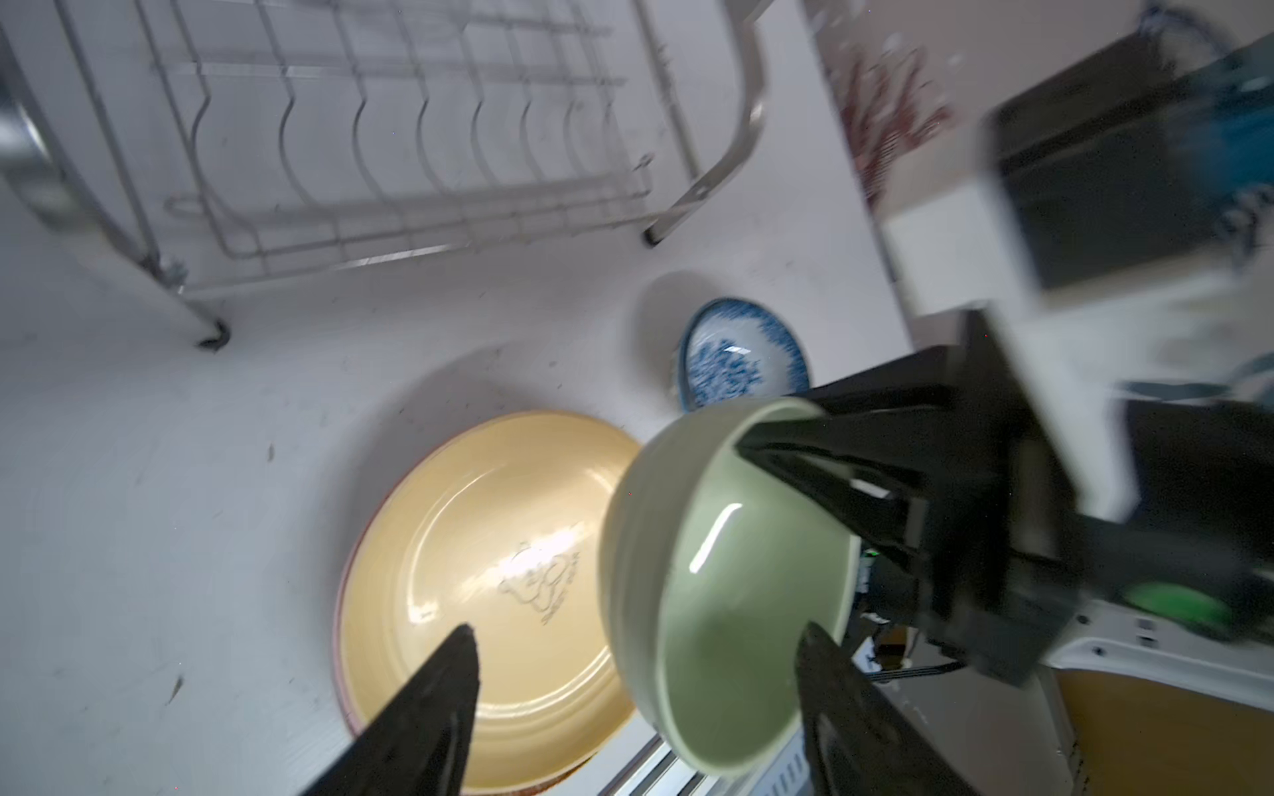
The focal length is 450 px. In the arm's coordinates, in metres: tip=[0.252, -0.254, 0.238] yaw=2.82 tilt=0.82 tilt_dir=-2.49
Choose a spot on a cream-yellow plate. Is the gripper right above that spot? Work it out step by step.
Cream-yellow plate: pixel (475, 548)
Where the gripper would land: (455, 542)
Gap right in the picture ≈ 0.012 m
Gap up in the picture ≈ -0.003 m
Picture right, in the arm's axes = (cos(yaw), sin(yaw)) = (cos(2.82), sin(2.82)) = (-0.949, 0.316)
Picture up, in the arm's axes = (-sin(yaw), cos(yaw)) = (-0.316, -0.949)
Move = gap right · picture right + gap up · picture up = 0.012 · (-0.949, 0.316) + (-0.003) · (-0.316, -0.949) = (-0.010, 0.007) m
Goal = tip + move = (0.252, -0.254) + (-0.010, 0.007) = (0.242, -0.247) m
Distance to move = √((-0.010)² + 0.007²) = 0.012 m
Lined up (within 0.02 m)? 0.012 < 0.02, so yes
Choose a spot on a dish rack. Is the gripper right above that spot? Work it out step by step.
Dish rack: pixel (307, 136)
Where the gripper would land: (455, 542)
Gap right in the picture ≈ -0.094 m
Gap up in the picture ≈ 0.227 m
Picture right, in the arm's axes = (cos(yaw), sin(yaw)) = (cos(2.82), sin(2.82)) = (-0.949, 0.316)
Picture up, in the arm's axes = (-sin(yaw), cos(yaw)) = (-0.316, -0.949)
Move = gap right · picture right + gap up · picture up = -0.094 · (-0.949, 0.316) + 0.227 · (-0.316, -0.949) = (0.017, -0.245) m
Goal = tip + move = (0.252, -0.254) + (0.017, -0.245) = (0.269, -0.499) m
Distance to move = √(0.017² + (-0.245)²) = 0.246 m
Lined up (within 0.02 m)? 0.246 ≥ 0.02, so no
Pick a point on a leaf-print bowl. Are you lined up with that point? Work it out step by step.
Leaf-print bowl: pixel (740, 355)
Where the gripper would land: (455, 542)
Gap right in the picture ≈ 0.230 m
Gap up in the picture ≈ 0.132 m
Picture right, in the arm's axes = (cos(yaw), sin(yaw)) = (cos(2.82), sin(2.82)) = (-0.949, 0.316)
Picture up, in the arm's axes = (-sin(yaw), cos(yaw)) = (-0.316, -0.949)
Move = gap right · picture right + gap up · picture up = 0.230 · (-0.949, 0.316) + 0.132 · (-0.316, -0.949) = (-0.260, -0.053) m
Goal = tip + move = (0.252, -0.254) + (-0.260, -0.053) = (-0.008, -0.307) m
Distance to move = √((-0.260)² + (-0.053)²) = 0.265 m
Lined up (within 0.02 m)? 0.265 ≥ 0.02, so no
